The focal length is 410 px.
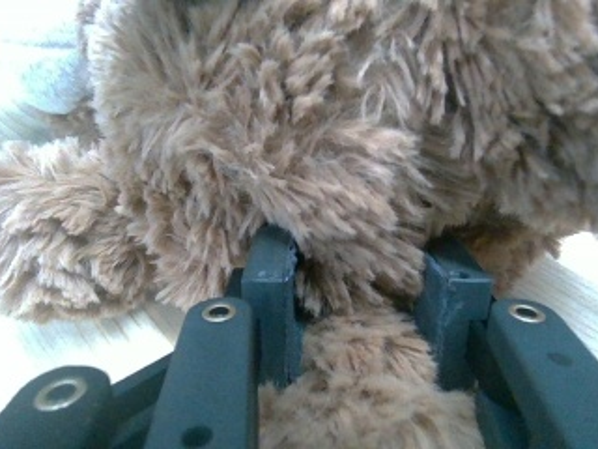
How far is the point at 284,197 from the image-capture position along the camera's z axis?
82 millimetres

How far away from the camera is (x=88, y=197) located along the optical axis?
120 mm

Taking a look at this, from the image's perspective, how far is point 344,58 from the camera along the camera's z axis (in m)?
0.074

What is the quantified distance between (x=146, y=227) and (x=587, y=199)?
0.322 feet

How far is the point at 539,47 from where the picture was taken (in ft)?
0.202

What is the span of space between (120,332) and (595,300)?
15.2cm

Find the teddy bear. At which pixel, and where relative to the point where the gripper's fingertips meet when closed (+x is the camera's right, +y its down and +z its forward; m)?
[292, 141], offset (-0.014, -0.023, -0.032)

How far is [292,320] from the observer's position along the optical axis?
0.269 feet

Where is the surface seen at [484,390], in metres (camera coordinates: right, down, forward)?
(0.033, 0.030, 0.071)

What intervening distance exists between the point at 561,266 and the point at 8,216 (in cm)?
17.3

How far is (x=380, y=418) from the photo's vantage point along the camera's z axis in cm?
7.9

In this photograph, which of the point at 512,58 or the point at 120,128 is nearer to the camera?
the point at 512,58

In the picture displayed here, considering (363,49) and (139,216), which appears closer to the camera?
(363,49)

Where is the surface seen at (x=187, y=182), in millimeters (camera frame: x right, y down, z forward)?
(-25, -10, 93)

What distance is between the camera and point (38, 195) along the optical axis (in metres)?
0.120

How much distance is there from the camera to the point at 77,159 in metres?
0.133
